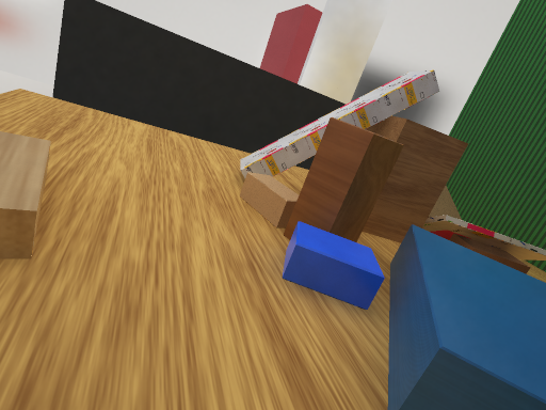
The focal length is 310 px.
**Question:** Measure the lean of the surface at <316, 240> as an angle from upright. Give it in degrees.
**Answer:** 90

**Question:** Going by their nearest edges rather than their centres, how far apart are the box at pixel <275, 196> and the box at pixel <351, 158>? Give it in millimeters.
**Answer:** 6

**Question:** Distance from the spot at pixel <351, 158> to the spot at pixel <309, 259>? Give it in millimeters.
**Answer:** 86

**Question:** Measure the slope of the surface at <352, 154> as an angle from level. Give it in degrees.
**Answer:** 90

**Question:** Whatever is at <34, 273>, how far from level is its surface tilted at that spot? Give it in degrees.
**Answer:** 0

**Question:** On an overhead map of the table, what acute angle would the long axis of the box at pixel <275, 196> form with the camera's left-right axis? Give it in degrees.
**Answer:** 52

